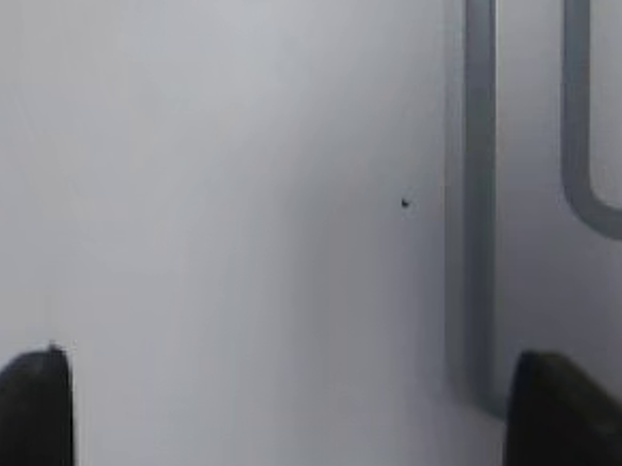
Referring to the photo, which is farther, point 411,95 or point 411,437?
point 411,437

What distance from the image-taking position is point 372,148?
0.320 meters

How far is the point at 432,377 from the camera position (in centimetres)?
33.3

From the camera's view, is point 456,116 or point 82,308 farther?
point 82,308

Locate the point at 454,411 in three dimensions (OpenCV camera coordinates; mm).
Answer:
(44, 55, 335)

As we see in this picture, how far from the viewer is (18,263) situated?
33.6cm

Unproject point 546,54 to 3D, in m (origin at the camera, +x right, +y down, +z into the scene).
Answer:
(0.069, -0.052, 0.306)

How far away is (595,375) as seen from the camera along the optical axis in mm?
323

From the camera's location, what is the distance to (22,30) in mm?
321

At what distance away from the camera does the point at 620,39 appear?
306 mm

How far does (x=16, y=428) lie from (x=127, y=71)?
0.235 meters

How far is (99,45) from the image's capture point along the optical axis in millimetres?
321

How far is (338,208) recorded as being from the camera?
0.325 meters

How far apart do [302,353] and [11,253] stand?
0.098 metres

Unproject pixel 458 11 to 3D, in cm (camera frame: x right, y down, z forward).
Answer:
(4.4, -6.6, 31.0)

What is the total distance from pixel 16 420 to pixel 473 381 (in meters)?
0.245

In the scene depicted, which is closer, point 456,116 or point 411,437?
point 456,116

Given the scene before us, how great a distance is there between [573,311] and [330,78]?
0.101m

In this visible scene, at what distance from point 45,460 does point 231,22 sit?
227 millimetres

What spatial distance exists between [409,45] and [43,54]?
4.47 inches

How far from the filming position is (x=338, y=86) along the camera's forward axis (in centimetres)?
31.7
